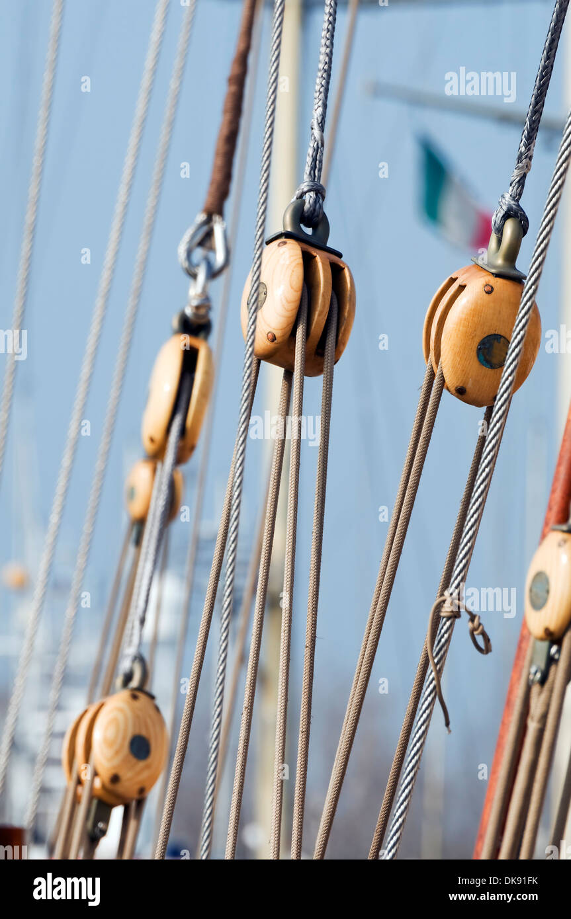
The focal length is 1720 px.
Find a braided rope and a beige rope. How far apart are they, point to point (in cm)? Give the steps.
Braided rope: pixel (314, 590), depth ≈ 197.8 cm
Beige rope: pixel (288, 574), depth ≈ 195.2 cm
Gap in the image plane ≈ 3.7 cm
Depth gap = 197.8 − 195.2 = 2.6 cm
Distance = √(gap in the image plane² + depth gap²) = √(3.7² + 2.6²) = 4.5 cm
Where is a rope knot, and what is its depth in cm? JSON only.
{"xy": [476, 631], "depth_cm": 190.6}
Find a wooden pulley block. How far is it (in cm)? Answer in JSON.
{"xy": [479, 324], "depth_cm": 192.1}
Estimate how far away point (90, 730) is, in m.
2.475
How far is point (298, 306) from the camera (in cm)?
199.4
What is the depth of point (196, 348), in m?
2.712
